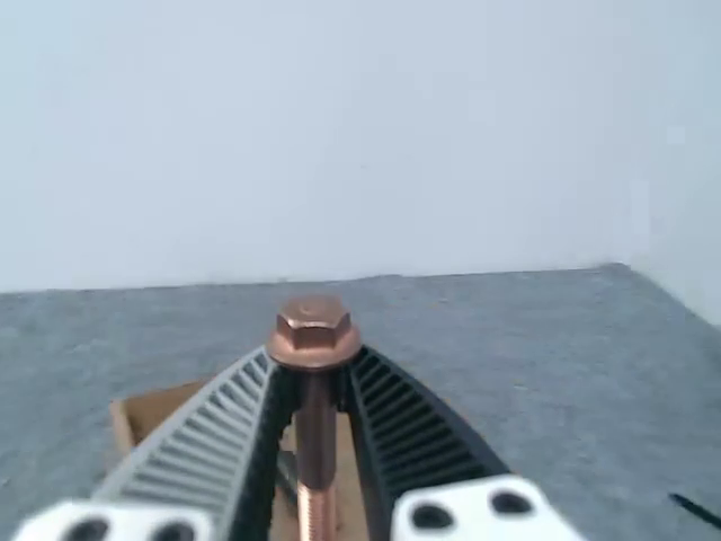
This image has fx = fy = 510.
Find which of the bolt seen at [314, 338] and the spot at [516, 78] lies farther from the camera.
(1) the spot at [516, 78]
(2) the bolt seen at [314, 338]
(1)
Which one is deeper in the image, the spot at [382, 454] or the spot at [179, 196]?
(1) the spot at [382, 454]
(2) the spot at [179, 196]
(2)
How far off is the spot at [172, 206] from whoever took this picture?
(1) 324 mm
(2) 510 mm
(2)
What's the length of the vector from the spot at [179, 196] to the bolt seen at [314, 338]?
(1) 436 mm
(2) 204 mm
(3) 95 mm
(1)
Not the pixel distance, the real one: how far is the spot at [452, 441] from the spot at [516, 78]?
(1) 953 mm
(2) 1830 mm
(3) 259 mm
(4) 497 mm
(4)
